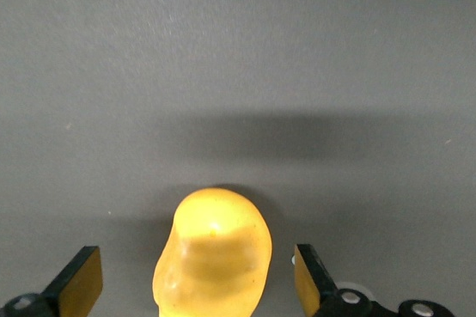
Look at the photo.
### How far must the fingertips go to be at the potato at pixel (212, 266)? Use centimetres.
1.1

